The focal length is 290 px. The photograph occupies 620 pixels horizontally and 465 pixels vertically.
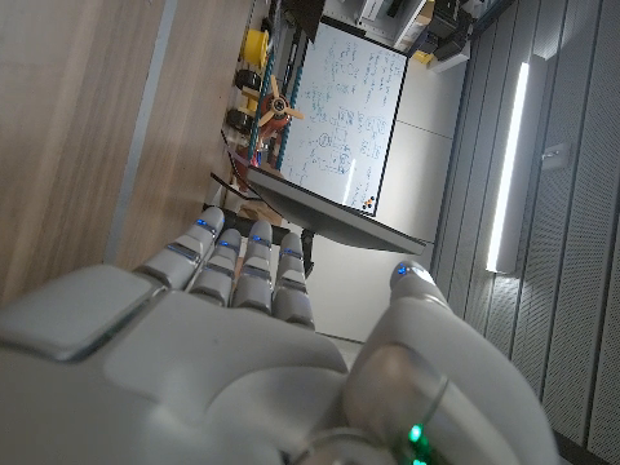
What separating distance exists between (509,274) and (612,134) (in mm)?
765

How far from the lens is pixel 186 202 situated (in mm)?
390

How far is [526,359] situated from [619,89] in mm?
1269

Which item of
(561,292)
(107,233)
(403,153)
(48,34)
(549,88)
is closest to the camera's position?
(48,34)

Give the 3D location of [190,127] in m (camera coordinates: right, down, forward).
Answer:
(-0.144, -0.117, 0.347)

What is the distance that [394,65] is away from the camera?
218.4cm

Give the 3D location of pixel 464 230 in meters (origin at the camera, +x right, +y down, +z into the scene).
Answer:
(1.139, -0.011, 2.115)

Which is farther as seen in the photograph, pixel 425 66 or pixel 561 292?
pixel 425 66

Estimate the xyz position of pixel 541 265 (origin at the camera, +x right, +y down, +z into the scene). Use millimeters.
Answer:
(1230, 163, 1518)

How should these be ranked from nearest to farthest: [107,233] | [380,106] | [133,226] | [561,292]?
[107,233] → [133,226] → [561,292] → [380,106]

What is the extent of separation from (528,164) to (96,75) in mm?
2081

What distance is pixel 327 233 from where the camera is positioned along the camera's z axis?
589 mm

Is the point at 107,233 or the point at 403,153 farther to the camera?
the point at 403,153

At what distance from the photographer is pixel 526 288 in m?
1.570

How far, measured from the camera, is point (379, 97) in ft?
7.092

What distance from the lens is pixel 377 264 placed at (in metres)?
2.365

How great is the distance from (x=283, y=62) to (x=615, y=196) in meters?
2.133

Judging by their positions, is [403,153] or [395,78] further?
[403,153]

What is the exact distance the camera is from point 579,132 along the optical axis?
58.50 inches

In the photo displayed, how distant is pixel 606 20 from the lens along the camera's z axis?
147.4cm

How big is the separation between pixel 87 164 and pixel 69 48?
0.058m

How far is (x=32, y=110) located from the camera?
13.1cm

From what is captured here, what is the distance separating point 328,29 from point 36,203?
94.00 inches
